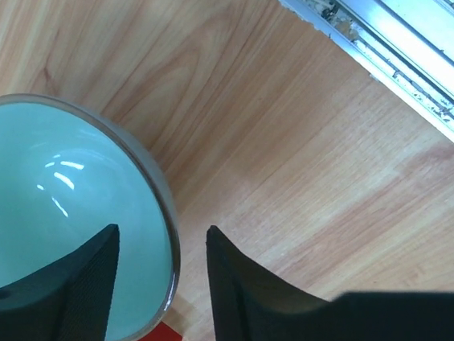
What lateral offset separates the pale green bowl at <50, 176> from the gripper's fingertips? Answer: 5.8 cm to the left
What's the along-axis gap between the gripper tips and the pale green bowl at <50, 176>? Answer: 3.6 cm
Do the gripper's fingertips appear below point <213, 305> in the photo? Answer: no
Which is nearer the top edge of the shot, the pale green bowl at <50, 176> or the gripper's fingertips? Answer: the pale green bowl at <50, 176>
